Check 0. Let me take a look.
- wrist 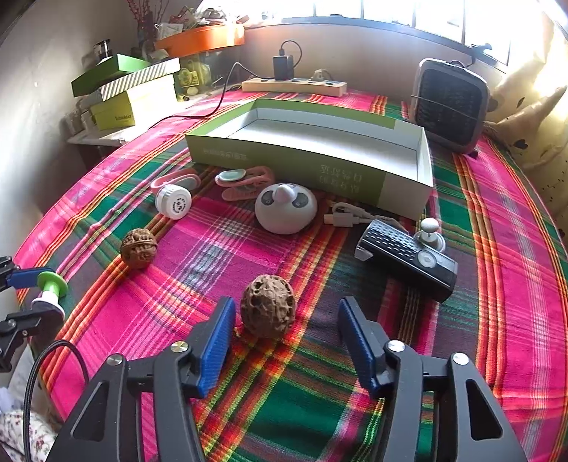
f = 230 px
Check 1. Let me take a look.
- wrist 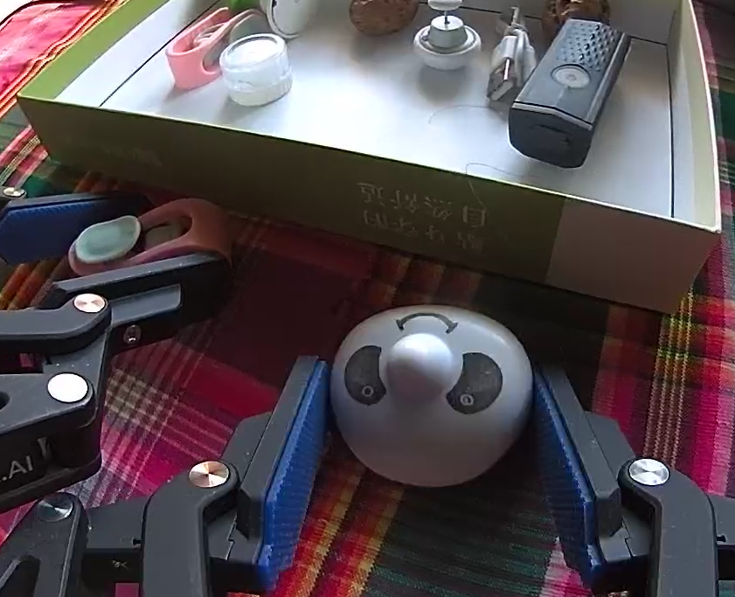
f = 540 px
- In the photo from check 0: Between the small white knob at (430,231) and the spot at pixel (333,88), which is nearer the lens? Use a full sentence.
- The nearer to the camera, of the spot at pixel (333,88) and the small white knob at (430,231), is the small white knob at (430,231).
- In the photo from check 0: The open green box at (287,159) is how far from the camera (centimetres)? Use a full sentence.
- The camera is separated from the open green box at (287,159) by 18.9 centimetres.
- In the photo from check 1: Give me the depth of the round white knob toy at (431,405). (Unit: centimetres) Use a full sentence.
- The distance from the camera to the round white knob toy at (431,405) is 10.8 centimetres.
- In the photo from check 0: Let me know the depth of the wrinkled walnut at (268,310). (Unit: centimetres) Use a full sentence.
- Relative to the camera, the wrinkled walnut at (268,310) sits at a depth of 10.0 centimetres.
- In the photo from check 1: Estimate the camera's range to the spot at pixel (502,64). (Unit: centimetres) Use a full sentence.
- The photo places the spot at pixel (502,64) at a depth of 17.9 centimetres.
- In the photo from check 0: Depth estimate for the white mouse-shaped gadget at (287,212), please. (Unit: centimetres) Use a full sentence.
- The distance between the lens and the white mouse-shaped gadget at (287,212) is 16.0 centimetres.
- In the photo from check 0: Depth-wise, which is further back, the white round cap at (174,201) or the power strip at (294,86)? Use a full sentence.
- Given the white round cap at (174,201) and the power strip at (294,86), the farther one from the lens is the power strip.
